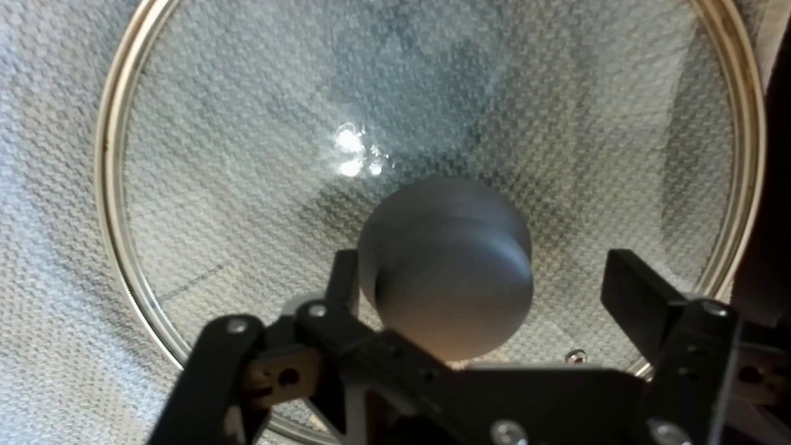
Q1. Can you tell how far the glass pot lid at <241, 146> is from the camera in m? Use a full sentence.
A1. In this image, the depth of the glass pot lid at <241, 146> is roughly 0.174 metres.

